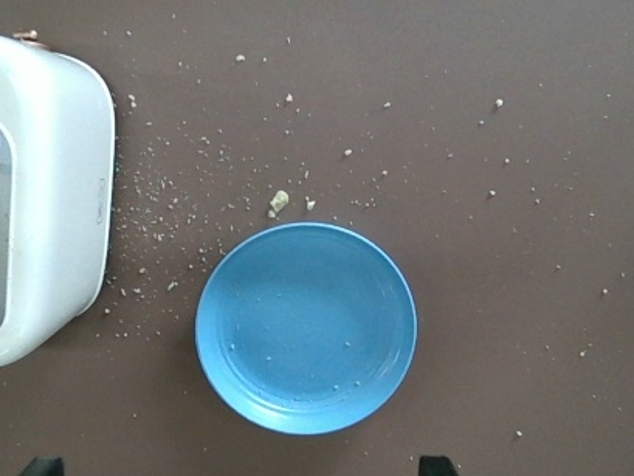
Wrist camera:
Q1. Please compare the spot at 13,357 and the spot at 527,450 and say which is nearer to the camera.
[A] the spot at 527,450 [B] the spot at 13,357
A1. B

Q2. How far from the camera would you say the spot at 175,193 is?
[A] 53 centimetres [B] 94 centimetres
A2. A

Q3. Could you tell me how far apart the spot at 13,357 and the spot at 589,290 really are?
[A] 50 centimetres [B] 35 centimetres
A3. A

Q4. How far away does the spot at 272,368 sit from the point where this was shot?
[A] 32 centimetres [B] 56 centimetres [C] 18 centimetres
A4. B

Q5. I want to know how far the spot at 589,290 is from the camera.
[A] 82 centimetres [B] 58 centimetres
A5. B

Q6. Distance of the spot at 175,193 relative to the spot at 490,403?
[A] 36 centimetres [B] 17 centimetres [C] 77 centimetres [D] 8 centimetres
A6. A

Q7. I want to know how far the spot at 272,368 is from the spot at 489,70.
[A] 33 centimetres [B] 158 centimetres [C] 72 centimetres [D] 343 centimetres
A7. A

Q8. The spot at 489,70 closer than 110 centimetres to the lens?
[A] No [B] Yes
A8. B

